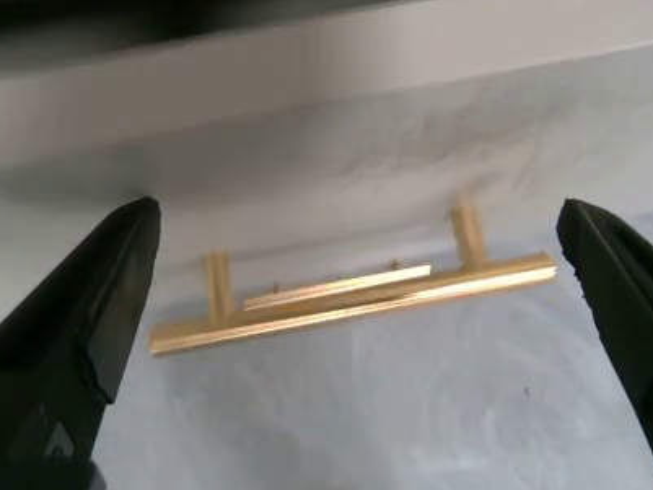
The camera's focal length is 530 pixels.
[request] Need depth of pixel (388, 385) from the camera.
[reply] 65.4 centimeters
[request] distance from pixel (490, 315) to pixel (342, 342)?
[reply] 18.5 centimeters
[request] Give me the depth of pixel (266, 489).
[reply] 64.3 centimeters
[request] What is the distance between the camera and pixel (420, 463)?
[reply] 64.5 centimeters
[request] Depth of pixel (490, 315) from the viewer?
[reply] 66.1 centimeters
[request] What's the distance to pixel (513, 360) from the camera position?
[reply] 65.4 centimeters
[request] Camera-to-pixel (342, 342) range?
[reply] 66.3 centimeters
